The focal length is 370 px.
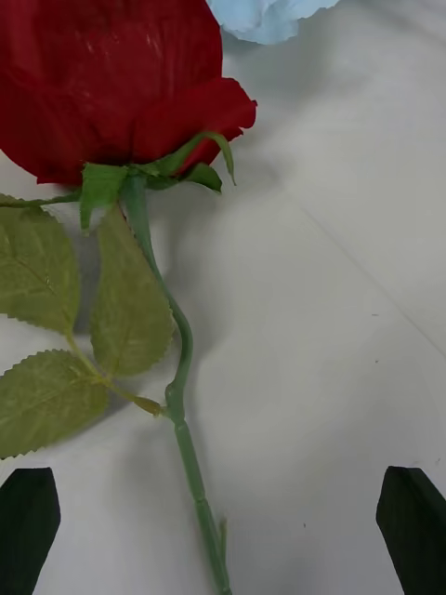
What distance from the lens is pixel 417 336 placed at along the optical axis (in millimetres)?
160

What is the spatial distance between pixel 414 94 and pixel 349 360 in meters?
0.134

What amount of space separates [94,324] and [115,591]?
0.101 meters

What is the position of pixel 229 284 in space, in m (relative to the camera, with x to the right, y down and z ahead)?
(0.003, -0.006, 0.155)

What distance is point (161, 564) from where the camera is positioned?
138 millimetres

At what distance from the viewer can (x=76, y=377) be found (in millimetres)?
134

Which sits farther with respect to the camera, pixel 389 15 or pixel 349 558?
pixel 389 15

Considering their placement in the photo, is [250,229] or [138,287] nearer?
[138,287]

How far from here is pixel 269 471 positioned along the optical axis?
0.147 m

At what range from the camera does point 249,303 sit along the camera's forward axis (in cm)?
15.5

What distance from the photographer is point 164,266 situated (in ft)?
0.502

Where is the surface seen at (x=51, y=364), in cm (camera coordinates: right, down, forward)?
(-6.2, 2.5, 13.3)

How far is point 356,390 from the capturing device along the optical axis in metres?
0.154

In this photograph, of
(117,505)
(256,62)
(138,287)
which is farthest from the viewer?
(256,62)

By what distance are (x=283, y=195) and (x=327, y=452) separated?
111mm

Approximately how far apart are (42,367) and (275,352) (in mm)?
91

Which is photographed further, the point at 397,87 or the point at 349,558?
the point at 397,87

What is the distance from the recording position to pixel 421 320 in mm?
161

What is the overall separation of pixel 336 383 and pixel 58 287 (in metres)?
0.118

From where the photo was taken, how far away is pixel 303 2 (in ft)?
0.405

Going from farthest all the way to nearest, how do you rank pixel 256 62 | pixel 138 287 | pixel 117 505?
pixel 256 62, pixel 117 505, pixel 138 287

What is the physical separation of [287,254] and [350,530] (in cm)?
11.7

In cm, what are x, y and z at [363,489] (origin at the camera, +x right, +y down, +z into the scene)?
(5.9, 8.0, 14.9)
